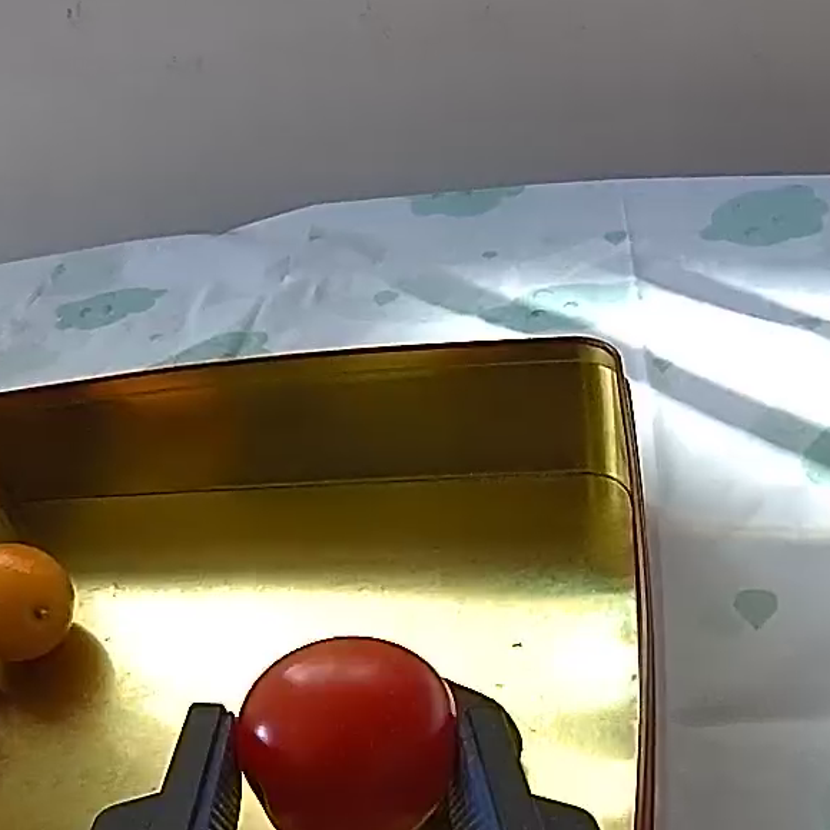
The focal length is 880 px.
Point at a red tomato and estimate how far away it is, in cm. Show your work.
Location: (344, 731)
Edge pixels: (259, 798), (445, 686)
Apparent size = √((445 − 259)² + (798 − 686)²) = 217 px
True size ≈ 2.9 cm
Depth = focal length × true size / apparent size = 880 × 2.9 / 217 = 11.8 cm
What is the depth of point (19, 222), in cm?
68.9
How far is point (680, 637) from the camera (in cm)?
20.7
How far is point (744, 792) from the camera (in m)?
0.169
